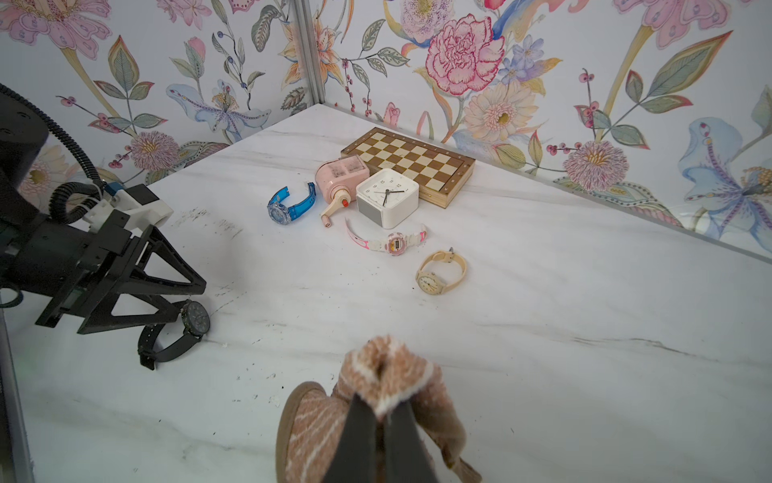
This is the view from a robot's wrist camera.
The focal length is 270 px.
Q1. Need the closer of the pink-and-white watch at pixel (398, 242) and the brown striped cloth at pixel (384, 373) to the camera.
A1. The brown striped cloth

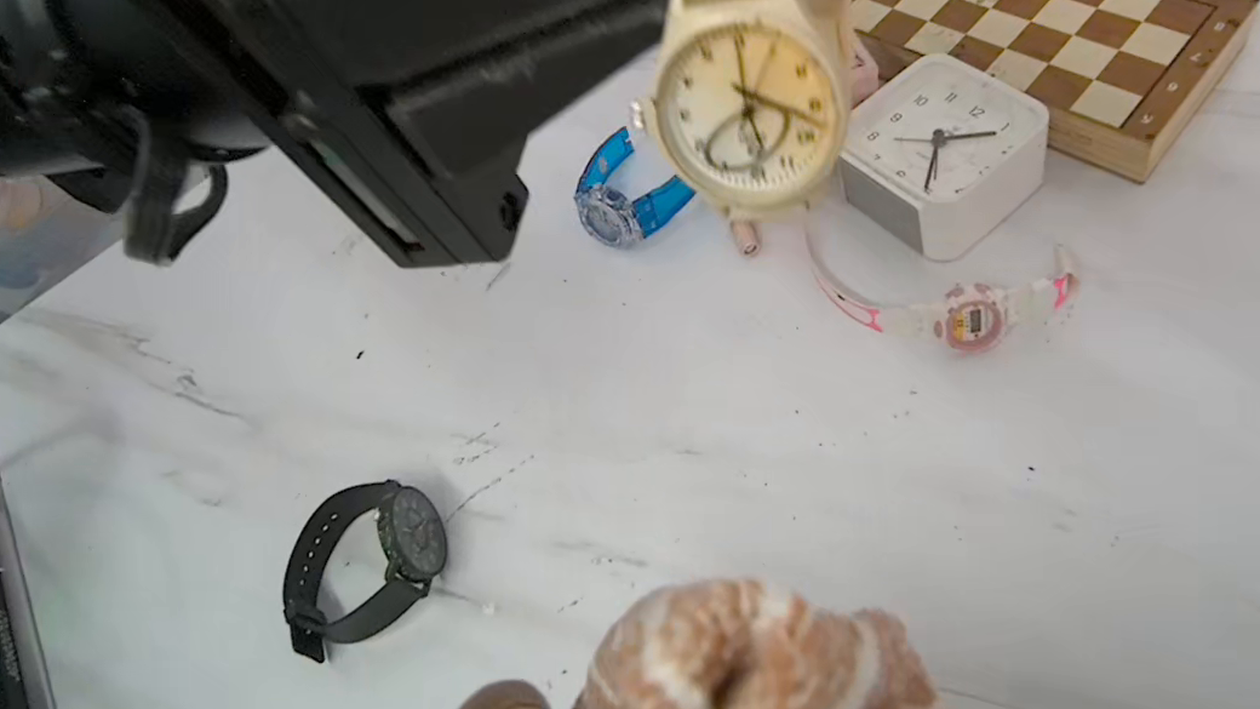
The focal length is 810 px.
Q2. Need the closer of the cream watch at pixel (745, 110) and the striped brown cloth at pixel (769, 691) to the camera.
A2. The striped brown cloth

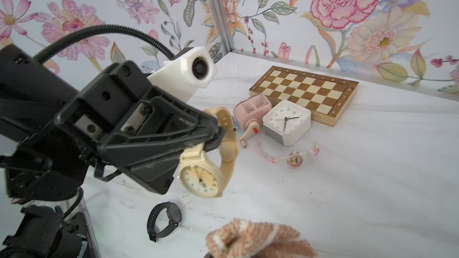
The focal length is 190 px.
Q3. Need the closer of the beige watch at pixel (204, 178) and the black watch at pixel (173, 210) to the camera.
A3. The beige watch

